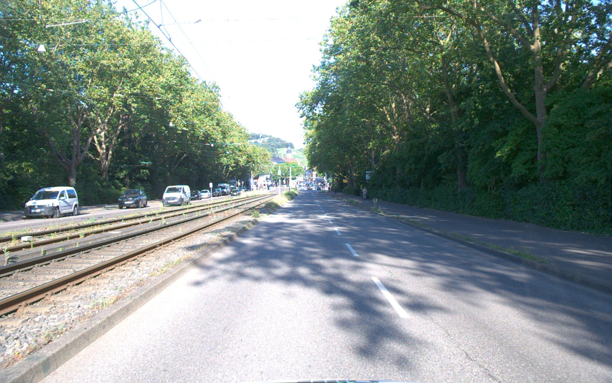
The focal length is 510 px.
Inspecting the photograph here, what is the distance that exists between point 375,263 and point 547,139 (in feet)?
34.4

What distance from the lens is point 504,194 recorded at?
948 inches

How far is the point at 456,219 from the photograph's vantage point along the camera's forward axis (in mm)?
25235

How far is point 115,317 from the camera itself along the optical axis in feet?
18.7

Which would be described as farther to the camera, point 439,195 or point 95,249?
point 439,195

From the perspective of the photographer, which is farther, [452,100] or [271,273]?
[452,100]

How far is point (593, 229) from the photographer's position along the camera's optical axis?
16.4 meters

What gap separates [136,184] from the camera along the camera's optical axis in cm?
6919

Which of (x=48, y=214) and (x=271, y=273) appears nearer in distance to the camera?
(x=271, y=273)

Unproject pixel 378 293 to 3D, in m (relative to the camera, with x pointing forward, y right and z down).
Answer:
(7.89, 1.03, 1.53)

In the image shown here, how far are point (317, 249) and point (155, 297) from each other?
7.00 meters

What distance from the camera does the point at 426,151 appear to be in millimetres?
35641

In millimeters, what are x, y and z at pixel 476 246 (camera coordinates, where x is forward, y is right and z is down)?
(14413, 4629, 1548)

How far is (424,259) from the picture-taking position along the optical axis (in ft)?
39.2

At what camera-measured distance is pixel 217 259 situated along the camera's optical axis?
37.5ft

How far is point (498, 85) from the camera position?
23490mm

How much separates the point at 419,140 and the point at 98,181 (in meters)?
36.6

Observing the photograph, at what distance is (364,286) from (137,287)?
138 inches

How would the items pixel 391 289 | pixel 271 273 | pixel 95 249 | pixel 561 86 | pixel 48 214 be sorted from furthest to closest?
pixel 48 214, pixel 561 86, pixel 95 249, pixel 271 273, pixel 391 289

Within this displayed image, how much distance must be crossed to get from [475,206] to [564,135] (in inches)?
418

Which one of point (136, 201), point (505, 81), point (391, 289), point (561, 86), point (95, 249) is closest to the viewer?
point (391, 289)

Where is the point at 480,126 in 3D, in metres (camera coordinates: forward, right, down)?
(25.19, 8.29, -2.87)

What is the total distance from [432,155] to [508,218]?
1357cm
